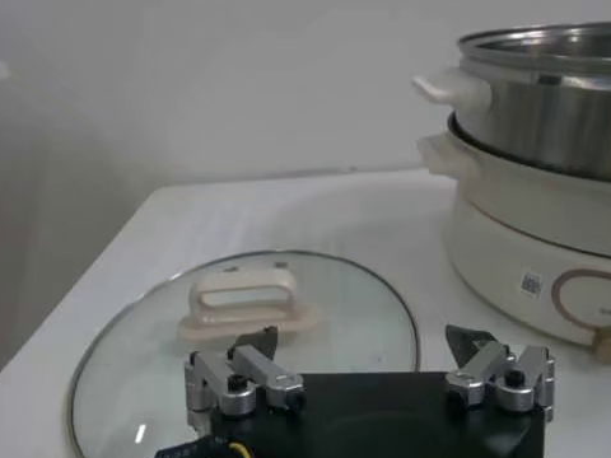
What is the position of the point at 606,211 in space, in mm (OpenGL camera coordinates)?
(196, 11, -255)

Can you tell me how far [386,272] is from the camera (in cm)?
44.0

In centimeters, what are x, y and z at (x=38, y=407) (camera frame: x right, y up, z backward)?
(-20.4, -13.7, -33.4)

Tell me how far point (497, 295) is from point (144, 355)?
30.8 centimetres

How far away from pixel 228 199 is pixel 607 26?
0.520m

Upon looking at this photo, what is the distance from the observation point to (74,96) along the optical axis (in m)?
0.666

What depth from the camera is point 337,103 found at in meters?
0.651

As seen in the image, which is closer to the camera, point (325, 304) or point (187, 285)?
point (325, 304)

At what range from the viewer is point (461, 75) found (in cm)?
32.5

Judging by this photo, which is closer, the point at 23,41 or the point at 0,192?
the point at 23,41

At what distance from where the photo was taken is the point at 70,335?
405 mm

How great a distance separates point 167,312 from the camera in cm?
41.6

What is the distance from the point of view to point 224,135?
2.244ft

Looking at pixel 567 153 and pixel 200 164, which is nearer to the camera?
pixel 567 153

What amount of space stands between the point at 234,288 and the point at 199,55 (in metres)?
0.439

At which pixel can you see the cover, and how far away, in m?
[340,322], 0.375 m

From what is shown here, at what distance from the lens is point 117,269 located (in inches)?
19.69

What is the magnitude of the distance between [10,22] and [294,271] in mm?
550
